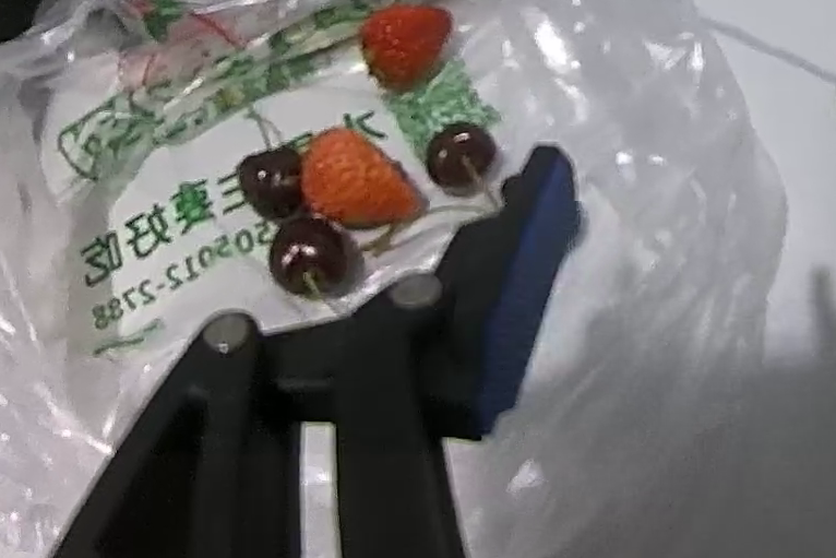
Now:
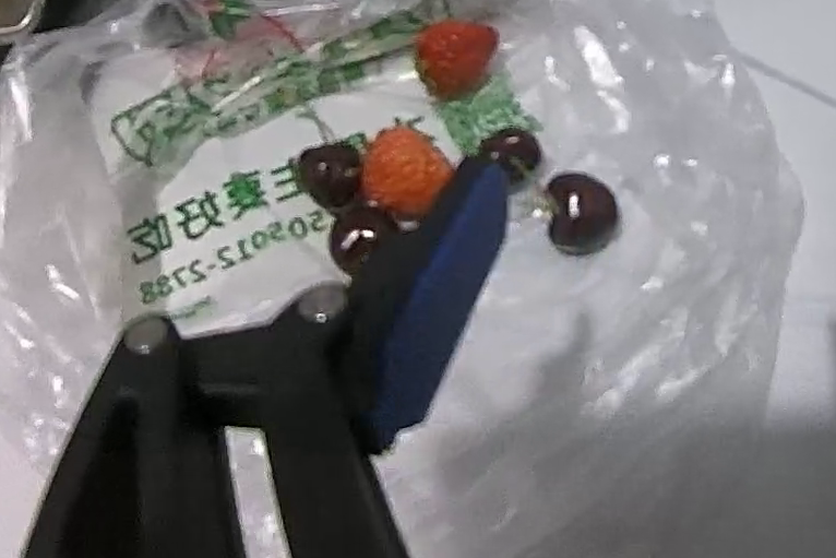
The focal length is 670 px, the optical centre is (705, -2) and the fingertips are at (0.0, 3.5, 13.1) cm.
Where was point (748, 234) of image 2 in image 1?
[721, 242]
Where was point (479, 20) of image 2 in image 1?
[430, 2]
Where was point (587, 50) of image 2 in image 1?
[540, 32]
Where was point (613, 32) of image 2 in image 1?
[568, 10]
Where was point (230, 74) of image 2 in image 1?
[171, 79]
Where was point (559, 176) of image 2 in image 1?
[512, 177]
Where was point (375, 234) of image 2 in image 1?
[316, 249]
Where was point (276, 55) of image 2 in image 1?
[214, 55]
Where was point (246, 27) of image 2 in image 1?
[178, 28]
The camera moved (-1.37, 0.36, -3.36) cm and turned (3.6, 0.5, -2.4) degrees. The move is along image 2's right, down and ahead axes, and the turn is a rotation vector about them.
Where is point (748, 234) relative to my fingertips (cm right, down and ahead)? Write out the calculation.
Match in image 1: (721, 242)
Lens distortion: small
Without the rotation = (721, 242) rotated by (-3.6, -0.5, 2.4) degrees = (704, 291)
Shift in y = 291 - 234 = 57 px
Pixels from centre = 291 - (-2) = 293 px
Depth = (focal length × move down - pixels from centre × move ahead) / shift = (670 × 0.36 - 293 × (-3.36)) / 57 = (241.2 - (-984.48)) / 57 = 1225.68 / 57 = 21.5 cm
Right of the camera ≈ 1.4 cm
Down from the camera ≈ 7.9 cm
From the fingertips = (right, down, depth) - fingertips = (1.4, 7.9, 21.5) - (0.0, 3.5, 13.1) = (1.4, 4.4, 8.4) cm
If I closed now, would that point be between the fingertips? no
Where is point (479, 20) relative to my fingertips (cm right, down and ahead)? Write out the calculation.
Match in image 1: (430, 2)
Lens distortion: too large to triangulate
Depth by eye ≈ 29.9 cm
Right of the camera ≈ -10.5 cm
Down from the camera ≈ 1.0 cm
From the fingertips = (right, down, depth) - fingertips = (-10.5, 1.0, 29.9) - (0.0, 3.5, 13.1) = (-10.5, -2.5, 16.8) cm
If I closed now, would that point be between the fingertips? no
